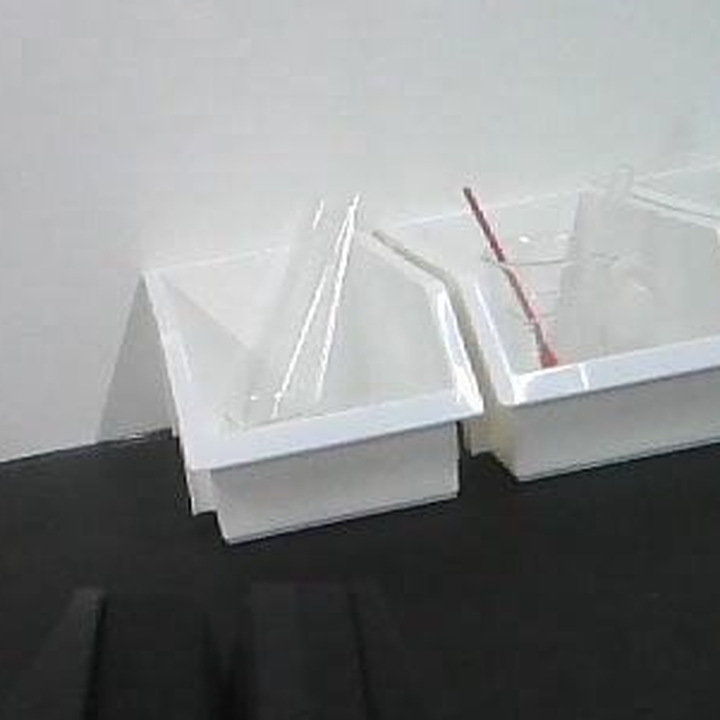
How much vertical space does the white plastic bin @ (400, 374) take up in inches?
About 4 inches.
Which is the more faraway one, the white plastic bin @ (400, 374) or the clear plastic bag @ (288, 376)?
The clear plastic bag.
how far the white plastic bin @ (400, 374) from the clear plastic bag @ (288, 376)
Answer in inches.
About 5 inches.
